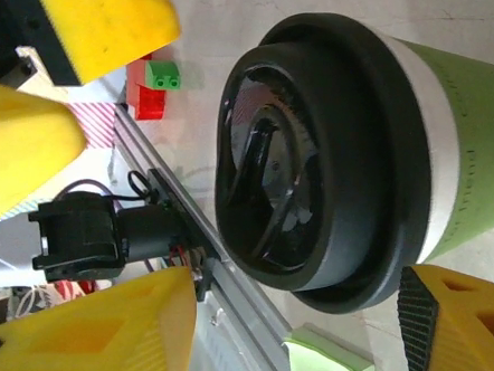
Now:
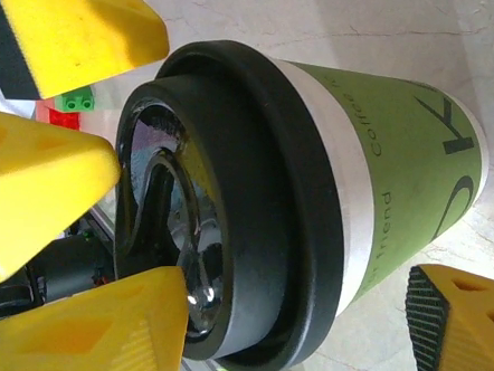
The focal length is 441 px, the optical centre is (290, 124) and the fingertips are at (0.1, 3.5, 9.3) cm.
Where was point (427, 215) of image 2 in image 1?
out of view
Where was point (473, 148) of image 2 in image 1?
out of view
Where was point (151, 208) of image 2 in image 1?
[250, 161]
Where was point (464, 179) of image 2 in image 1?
out of view
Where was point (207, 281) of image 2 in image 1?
[307, 217]
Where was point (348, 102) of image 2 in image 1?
[438, 68]
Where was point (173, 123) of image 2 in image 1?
[280, 82]
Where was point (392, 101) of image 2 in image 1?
[478, 74]
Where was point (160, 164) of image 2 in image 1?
[265, 119]
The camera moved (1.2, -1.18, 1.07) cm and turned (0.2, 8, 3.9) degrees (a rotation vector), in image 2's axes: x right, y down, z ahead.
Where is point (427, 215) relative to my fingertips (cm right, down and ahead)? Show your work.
Same point in image 1: out of view, so can't triangulate
Depth ≈ 12.8 cm
Right of the camera = (x − centre x) × depth ÷ focal length = (427 − 290) × 12.8 ÷ 441 = 4.0 cm
Down from the camera = (y − centre y) × depth ÷ focal length = (215 − 124) × 12.8 ÷ 441 = 2.6 cm
From the fingertips = (right, down, depth) − fingertips = (4.0, 2.6, 12.8) − (0.1, 3.5, 9.3) = (3.9, -0.9, 3.5) cm
Between the fingers? no
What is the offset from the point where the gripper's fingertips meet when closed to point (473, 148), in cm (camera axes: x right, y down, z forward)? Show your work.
Same point in image 1: out of view, so can't triangulate
Depth ≈ 16.1 cm
Right of the camera = (x − centre x) × depth ÷ focal length = (473 − 290) × 16.1 ÷ 441 = 6.7 cm
Down from the camera = (y − centre y) × depth ÷ focal length = (148 − 124) × 16.1 ÷ 441 = 0.9 cm
From the fingertips = (right, down, depth) − fingertips = (6.7, 0.9, 16.1) − (0.1, 3.5, 9.3) = (6.6, -2.6, 6.8) cm
Between the fingers? no
